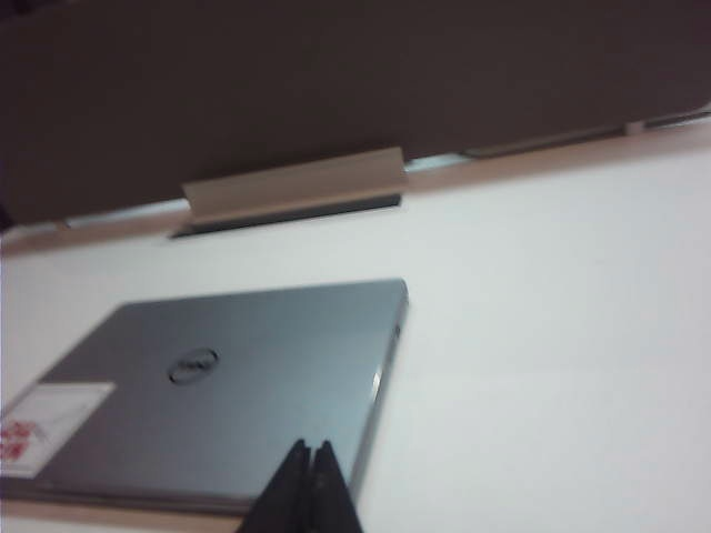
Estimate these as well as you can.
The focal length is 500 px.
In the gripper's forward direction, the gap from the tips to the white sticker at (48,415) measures 213 millimetres.
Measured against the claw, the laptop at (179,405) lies left.
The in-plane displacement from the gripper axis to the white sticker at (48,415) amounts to 244 millimetres left and 230 millimetres down.
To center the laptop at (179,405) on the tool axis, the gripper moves 129 millimetres left and 201 millimetres down.
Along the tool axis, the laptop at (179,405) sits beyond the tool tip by 199 millimetres.
